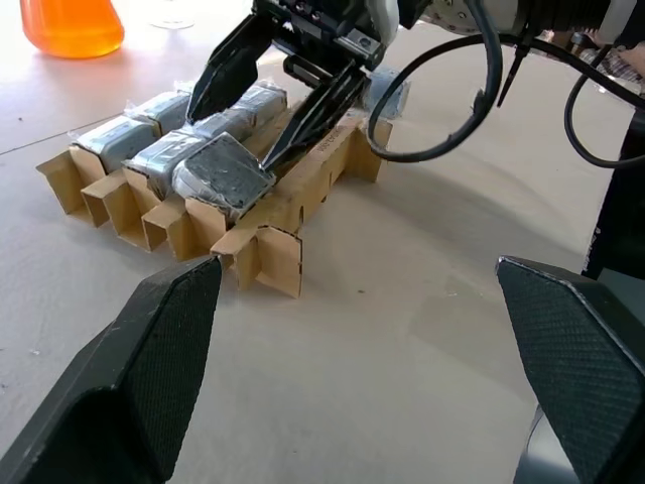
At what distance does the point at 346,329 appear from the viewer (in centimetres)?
20.6

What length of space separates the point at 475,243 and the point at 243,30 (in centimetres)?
20.2

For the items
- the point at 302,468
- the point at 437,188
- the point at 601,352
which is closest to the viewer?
the point at 601,352

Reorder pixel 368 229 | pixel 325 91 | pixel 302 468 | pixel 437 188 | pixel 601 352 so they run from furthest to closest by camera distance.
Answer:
pixel 437 188, pixel 368 229, pixel 325 91, pixel 302 468, pixel 601 352

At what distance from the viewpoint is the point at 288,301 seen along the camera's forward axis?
0.704 feet

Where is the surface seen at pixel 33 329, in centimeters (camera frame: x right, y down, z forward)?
(-13.5, 4.0, 18.1)

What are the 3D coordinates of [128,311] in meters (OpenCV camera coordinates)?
(-0.035, 0.012, 0.070)

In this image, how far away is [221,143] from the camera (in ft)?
0.75

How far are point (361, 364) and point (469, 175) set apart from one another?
0.21m

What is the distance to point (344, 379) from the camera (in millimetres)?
184

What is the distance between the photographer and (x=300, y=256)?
204 mm

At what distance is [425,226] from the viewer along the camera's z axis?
0.28 metres

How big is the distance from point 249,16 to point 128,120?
0.10 m

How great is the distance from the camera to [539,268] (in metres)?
0.09

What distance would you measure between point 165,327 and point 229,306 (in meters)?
0.14

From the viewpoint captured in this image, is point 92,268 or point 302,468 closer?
point 302,468

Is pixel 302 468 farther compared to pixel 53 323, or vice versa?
pixel 53 323

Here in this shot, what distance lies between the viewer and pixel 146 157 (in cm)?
22.4

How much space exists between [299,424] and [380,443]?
3.5 cm

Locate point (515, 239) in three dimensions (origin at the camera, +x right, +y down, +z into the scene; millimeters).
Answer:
(136, -2, 282)

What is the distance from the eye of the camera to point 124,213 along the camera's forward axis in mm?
230

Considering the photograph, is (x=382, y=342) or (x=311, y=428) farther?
(x=382, y=342)

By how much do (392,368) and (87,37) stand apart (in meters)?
0.45
